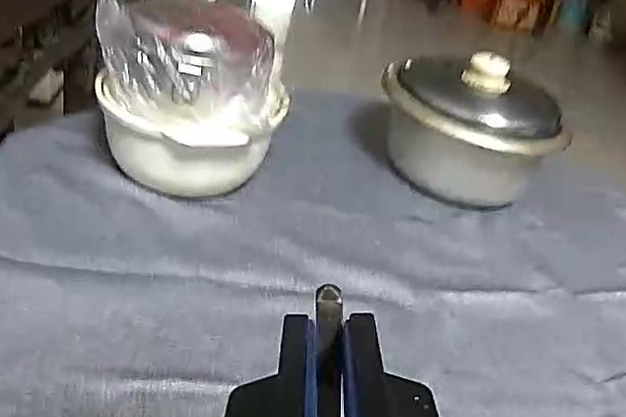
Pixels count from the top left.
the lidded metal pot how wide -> 7.8 inches
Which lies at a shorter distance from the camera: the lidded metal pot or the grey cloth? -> The grey cloth
